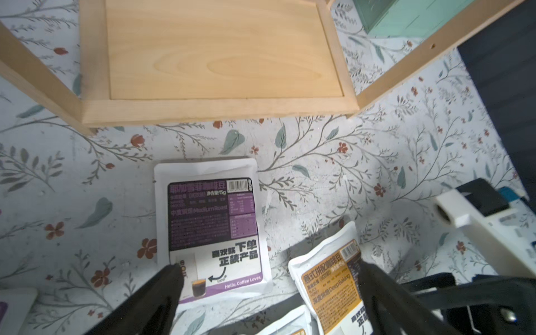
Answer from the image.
The straight-line distance between the gripper tips and the purple bag located at (211, 226) is 4 inches.
